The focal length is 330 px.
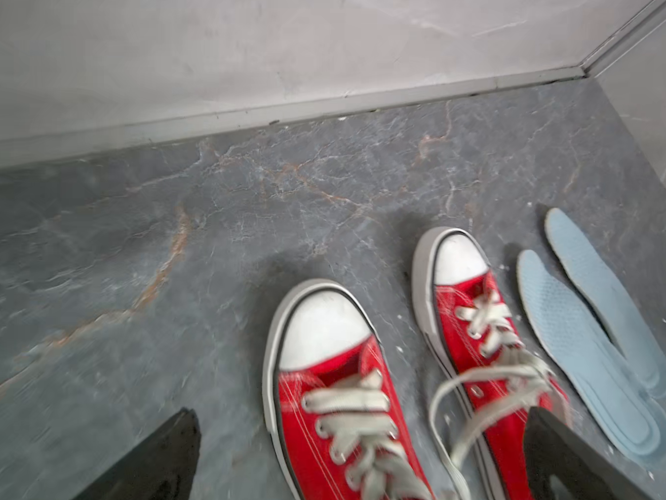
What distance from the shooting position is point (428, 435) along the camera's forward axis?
274 mm

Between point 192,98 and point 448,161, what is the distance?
27.3 centimetres

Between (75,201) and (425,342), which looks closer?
(75,201)

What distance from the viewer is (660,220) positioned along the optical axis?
505mm

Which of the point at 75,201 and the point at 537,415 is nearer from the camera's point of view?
the point at 537,415

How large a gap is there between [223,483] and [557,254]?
405 mm

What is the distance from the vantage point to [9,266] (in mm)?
224

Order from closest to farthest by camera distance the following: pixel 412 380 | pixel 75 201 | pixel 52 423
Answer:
1. pixel 52 423
2. pixel 75 201
3. pixel 412 380

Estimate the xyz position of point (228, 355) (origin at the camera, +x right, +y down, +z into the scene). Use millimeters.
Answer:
(-74, 70, 247)

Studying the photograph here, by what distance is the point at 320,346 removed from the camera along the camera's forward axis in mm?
228

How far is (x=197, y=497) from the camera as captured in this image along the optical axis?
0.217 metres

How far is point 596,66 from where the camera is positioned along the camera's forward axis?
61.6 cm

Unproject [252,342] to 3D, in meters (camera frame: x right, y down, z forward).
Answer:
(-0.059, 0.064, 0.255)

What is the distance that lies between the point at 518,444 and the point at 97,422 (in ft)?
0.919

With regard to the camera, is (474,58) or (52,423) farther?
(474,58)

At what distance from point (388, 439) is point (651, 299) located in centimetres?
47.5

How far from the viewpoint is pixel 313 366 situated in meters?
0.224

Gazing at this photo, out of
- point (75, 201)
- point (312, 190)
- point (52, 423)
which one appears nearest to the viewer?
point (52, 423)

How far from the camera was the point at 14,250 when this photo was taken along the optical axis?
228mm

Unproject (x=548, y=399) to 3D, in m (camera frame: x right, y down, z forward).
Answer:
(0.159, 0.103, 0.234)

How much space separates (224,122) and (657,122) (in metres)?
0.778

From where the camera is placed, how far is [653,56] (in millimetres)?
558

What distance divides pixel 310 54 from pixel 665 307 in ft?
1.863
